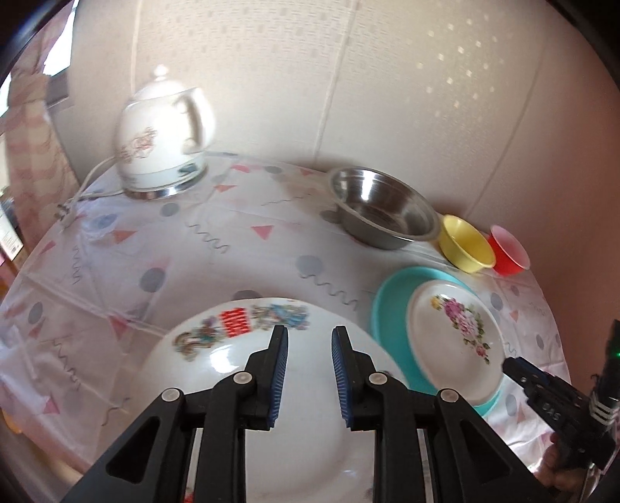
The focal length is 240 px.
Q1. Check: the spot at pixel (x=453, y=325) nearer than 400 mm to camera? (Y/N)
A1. Y

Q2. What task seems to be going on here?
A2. Robot grippers seem to be handling or arranging dishes on a covered table.

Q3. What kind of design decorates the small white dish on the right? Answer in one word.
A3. Floral

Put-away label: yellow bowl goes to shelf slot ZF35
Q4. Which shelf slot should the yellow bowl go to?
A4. Slot ZF35

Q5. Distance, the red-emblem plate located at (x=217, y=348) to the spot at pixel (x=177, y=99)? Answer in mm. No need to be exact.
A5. 306 mm

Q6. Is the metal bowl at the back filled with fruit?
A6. No, the metal bowl looks empty.

